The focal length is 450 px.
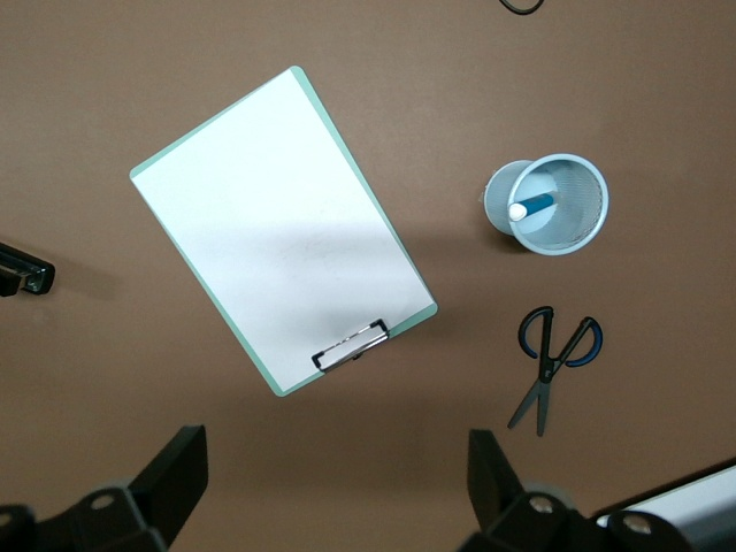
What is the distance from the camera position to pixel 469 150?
0.478m

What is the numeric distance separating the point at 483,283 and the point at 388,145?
18.8cm

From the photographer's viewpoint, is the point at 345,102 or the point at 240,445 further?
the point at 240,445

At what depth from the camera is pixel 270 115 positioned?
1.546 feet

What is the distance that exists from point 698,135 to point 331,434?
1.752ft

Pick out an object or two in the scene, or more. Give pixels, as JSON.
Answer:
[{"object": "blue marker", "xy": [533, 209]}, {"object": "pale blue mesh cup", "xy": [581, 224]}]

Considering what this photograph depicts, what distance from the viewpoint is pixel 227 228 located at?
496mm

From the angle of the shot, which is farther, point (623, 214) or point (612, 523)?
point (623, 214)

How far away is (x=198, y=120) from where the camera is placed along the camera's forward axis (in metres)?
0.474

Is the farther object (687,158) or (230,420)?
(230,420)

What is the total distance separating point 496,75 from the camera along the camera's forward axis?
462 millimetres

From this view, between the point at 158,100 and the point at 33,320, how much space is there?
11.82 inches

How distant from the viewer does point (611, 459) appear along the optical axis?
0.553 meters

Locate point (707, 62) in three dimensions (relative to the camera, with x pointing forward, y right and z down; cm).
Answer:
(45.6, 34.8, -22.3)

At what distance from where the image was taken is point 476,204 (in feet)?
1.608

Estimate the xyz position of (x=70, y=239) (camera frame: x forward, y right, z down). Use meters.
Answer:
(0.502, -0.342, -0.044)

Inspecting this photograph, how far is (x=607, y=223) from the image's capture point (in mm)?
492
